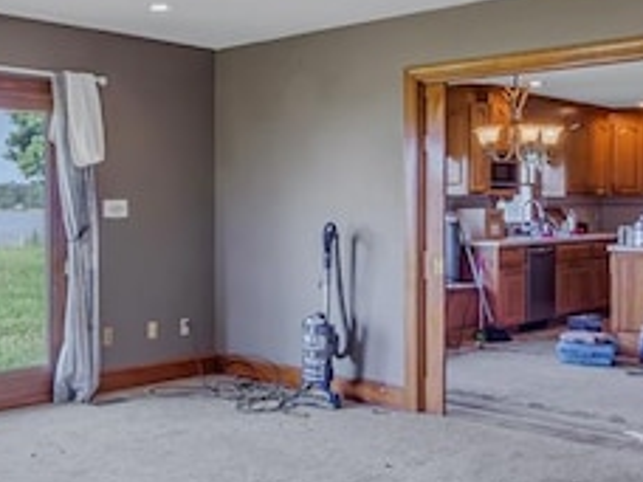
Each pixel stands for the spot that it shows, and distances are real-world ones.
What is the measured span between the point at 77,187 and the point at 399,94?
2.16 metres

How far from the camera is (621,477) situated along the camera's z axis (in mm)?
4781

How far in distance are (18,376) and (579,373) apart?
4.39 meters

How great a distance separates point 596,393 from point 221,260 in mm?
2796

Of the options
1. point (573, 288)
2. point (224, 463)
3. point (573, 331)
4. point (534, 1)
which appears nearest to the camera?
point (224, 463)

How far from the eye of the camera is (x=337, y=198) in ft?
21.2

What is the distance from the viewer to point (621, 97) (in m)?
10.5

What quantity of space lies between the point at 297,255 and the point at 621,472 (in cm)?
262

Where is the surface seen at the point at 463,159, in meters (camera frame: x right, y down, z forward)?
(1.25, -0.75, 8.98)

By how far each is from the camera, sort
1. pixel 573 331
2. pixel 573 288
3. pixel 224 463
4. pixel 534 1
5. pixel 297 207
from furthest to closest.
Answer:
1. pixel 573 288
2. pixel 573 331
3. pixel 297 207
4. pixel 534 1
5. pixel 224 463

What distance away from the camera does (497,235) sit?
378 inches

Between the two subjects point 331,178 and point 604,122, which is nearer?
point 331,178

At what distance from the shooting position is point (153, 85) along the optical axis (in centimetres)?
663

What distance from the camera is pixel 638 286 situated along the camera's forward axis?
8.85 m

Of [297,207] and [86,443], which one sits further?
[297,207]

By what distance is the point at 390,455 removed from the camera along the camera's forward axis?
16.5ft

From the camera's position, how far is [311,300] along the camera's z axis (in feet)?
21.7

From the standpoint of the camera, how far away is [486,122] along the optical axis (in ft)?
30.5

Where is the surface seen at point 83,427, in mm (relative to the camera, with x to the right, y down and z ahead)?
(-1412, 1104, 5332)

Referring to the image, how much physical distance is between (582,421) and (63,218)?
346cm

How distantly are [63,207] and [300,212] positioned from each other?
169 cm

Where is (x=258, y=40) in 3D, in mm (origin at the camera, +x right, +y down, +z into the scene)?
(-485, -1454, 6796)

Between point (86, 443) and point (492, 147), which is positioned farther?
point (492, 147)
